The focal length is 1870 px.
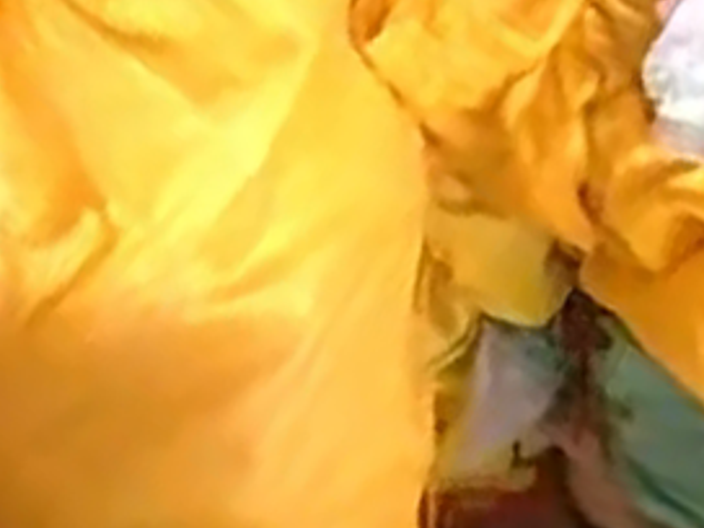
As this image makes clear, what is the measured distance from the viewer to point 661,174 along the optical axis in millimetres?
918

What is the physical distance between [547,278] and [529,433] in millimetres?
164

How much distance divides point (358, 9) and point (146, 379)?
214mm

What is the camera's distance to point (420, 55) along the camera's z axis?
0.94 meters

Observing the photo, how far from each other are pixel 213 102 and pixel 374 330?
0.18 metres

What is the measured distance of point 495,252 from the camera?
42.55 inches

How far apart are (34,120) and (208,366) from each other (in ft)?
0.47

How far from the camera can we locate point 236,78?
83.7 centimetres

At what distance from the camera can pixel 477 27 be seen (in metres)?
0.95

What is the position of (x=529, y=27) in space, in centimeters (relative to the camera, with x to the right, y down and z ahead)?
(9.2, -12.2, 96.9)

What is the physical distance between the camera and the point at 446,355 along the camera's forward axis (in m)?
1.16

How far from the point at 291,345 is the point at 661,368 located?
0.21 meters

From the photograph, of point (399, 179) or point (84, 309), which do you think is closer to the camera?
point (84, 309)

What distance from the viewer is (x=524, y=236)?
3.500 feet

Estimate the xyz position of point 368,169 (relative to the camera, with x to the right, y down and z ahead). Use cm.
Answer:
(0.9, -4.7, 93.9)

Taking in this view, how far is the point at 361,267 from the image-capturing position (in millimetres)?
945

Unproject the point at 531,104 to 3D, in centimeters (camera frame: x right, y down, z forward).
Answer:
(9.3, -8.2, 96.5)

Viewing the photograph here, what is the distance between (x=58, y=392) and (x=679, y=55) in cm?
35.4

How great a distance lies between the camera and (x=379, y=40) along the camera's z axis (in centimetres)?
91.8
